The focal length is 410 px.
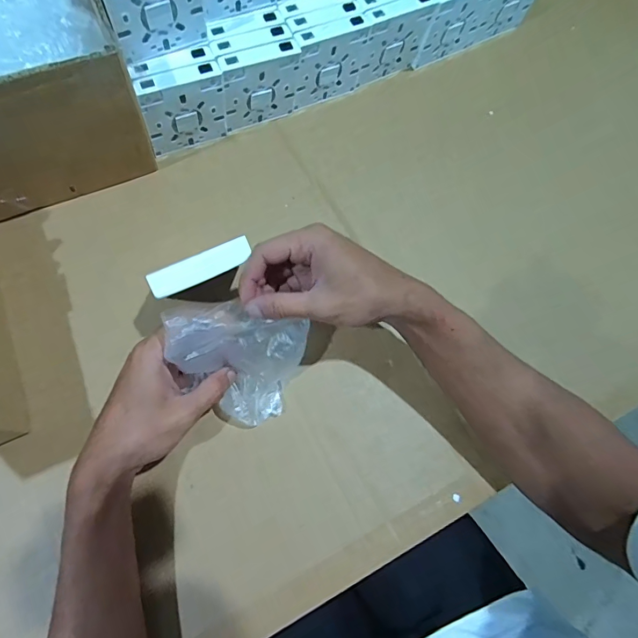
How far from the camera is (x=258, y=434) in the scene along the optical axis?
36.8 centimetres

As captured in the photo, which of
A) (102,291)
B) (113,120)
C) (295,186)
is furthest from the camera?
(295,186)

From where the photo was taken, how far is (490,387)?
0.335 meters

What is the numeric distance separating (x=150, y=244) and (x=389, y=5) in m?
0.369

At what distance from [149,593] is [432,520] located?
0.234 metres

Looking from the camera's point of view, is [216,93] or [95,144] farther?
[216,93]

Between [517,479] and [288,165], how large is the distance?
0.380m

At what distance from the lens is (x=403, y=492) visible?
14.67 inches

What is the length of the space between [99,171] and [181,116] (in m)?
0.103

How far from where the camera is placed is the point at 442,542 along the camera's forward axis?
43.3 centimetres

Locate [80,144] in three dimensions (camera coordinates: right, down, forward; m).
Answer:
(-0.224, -0.164, 0.349)

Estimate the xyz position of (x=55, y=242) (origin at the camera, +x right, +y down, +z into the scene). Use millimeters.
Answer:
(-275, -80, 389)

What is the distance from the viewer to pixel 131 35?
33.9 cm

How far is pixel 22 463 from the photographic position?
326 mm

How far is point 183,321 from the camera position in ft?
0.926

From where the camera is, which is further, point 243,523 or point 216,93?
point 216,93

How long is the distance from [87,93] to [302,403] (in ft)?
1.056

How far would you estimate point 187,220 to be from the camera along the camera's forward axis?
0.446 meters

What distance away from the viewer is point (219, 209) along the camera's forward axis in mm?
456

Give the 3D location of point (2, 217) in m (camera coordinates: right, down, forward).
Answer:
(-0.326, -0.104, 0.379)

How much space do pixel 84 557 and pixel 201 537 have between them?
0.099 metres

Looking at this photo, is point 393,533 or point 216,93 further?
point 216,93

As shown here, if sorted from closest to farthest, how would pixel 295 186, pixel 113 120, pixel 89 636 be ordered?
pixel 89 636
pixel 113 120
pixel 295 186
